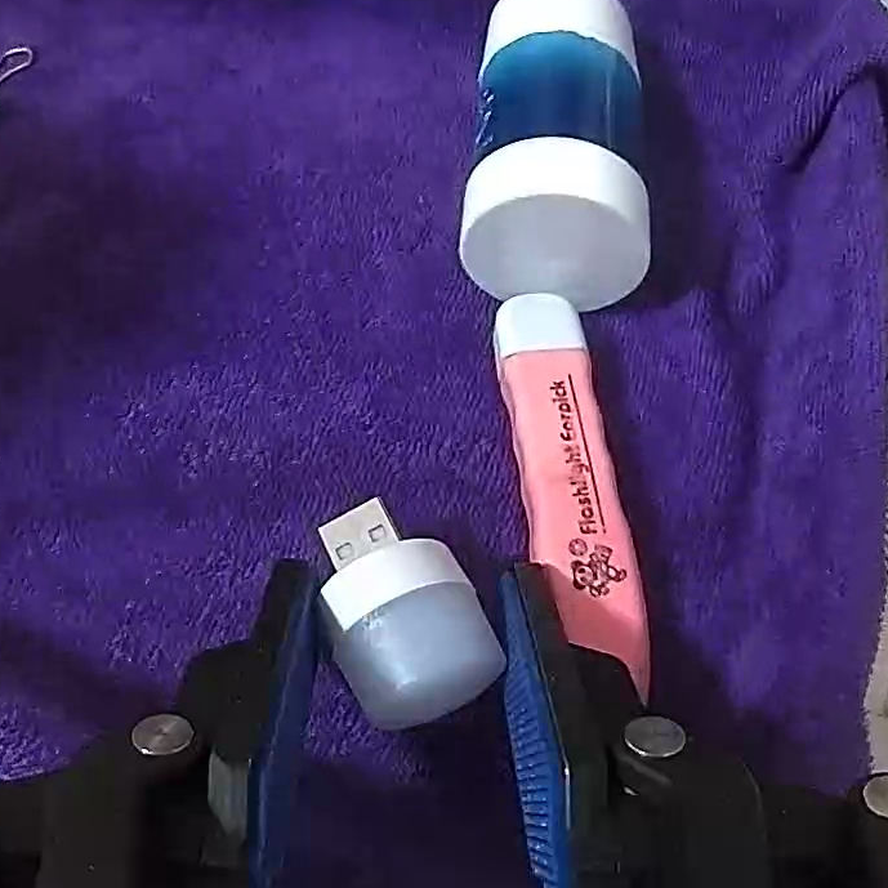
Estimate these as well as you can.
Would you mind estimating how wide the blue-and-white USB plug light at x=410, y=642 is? about 0.023 metres
